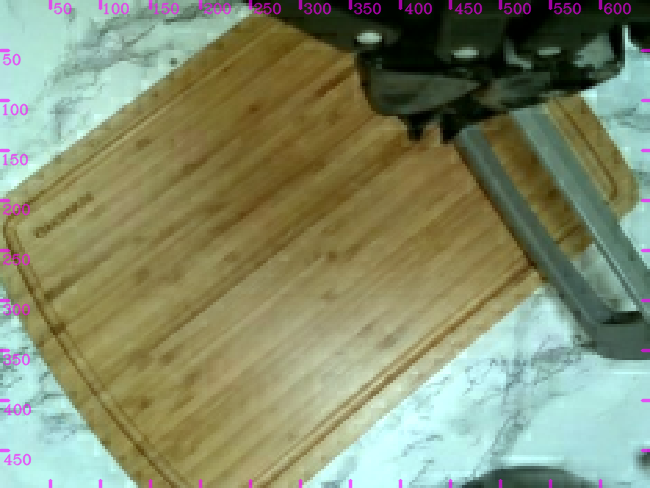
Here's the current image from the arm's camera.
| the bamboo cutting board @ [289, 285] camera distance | 17.6 in |
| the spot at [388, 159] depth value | 18.2 in |
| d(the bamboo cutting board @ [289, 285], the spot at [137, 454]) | 6.1 in |
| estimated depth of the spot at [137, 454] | 17.1 in |
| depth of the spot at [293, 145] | 18.2 in |
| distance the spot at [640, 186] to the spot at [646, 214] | 0.9 in |
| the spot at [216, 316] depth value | 17.6 in |
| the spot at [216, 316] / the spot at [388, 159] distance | 6.7 in |
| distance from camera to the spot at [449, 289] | 17.5 in |
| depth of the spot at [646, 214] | 18.6 in |
